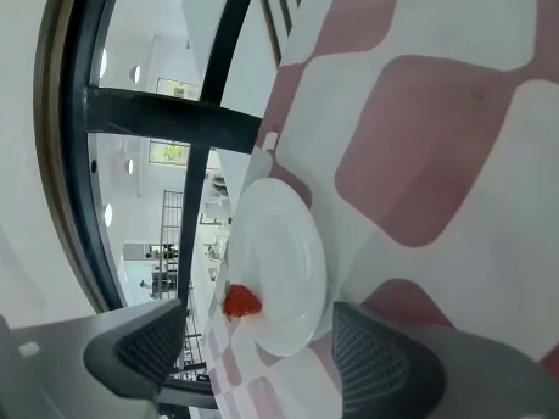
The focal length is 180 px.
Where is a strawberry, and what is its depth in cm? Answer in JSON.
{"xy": [242, 301], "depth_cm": 15.1}
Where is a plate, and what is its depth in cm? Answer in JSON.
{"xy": [284, 251], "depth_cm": 15.7}
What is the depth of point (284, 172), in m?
0.162
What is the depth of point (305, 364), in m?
0.123
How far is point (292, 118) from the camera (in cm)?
15.1
